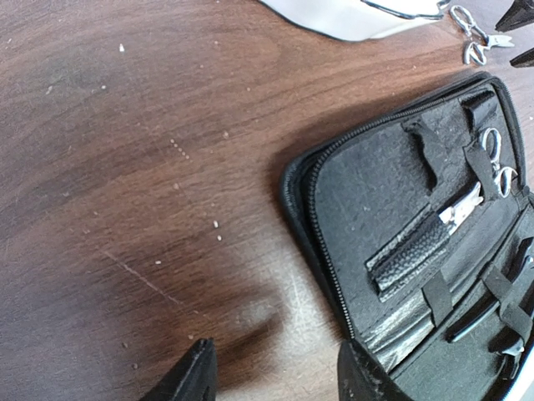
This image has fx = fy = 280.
Is the statement 'the small silver scissors located at (473, 52) is to the right of the gripper, as the camera sees it' true or false?
Answer:
true
Is the black case located at (356, 190) neither right of the centre nor in the exact middle of the photo?
Answer:
no
Would a gripper entering from the left border of the photo reach the small silver scissors located at (473, 52) sooner than one entering from the right border?
Answer:
no
